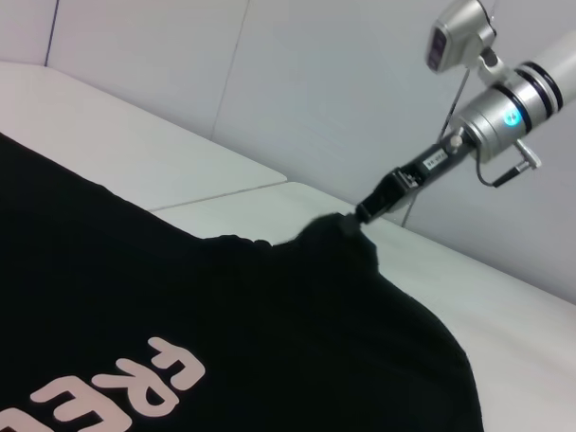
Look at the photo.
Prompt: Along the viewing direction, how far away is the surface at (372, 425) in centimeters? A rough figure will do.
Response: roughly 38 cm

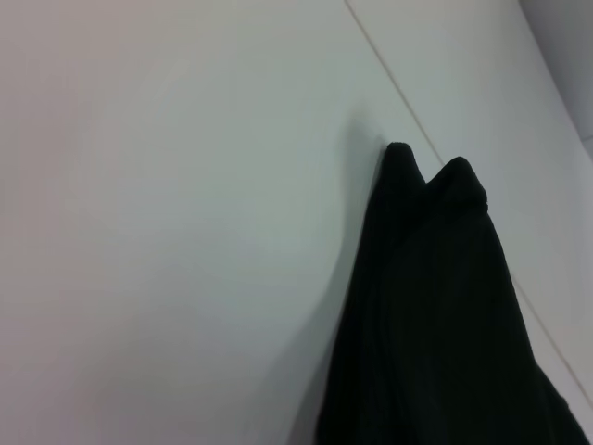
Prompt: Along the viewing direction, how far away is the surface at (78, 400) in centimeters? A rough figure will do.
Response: roughly 13 cm

